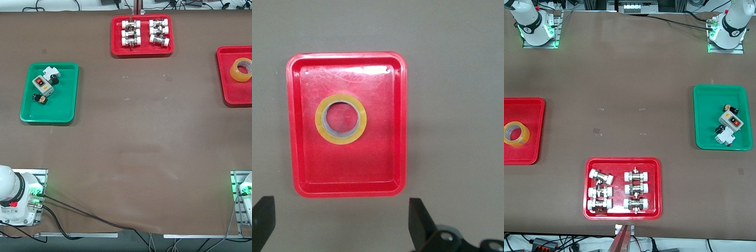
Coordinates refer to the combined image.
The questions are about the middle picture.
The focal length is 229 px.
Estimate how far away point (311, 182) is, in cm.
56.2
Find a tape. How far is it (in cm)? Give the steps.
Position in the image: (319, 120)
Opposite edges: (315, 118), (366, 118)
Apparent size = 366 − 315 = 51 px
Physical size ≈ 10.9 cm
Distance = focal length × physical size / apparent size = 229 × 10.9 / 51 = 48.9 cm
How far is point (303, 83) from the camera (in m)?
0.531
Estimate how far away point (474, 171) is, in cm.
56.6
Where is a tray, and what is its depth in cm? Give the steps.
Position in the image: (375, 161)
Opposite edges: (346, 52), (349, 196)
Apparent size = √((349 − 346)² + (196 − 52)²) = 144 px
Physical size ≈ 33.1 cm
Distance = focal length × physical size / apparent size = 229 × 33.1 / 144 = 52.6 cm
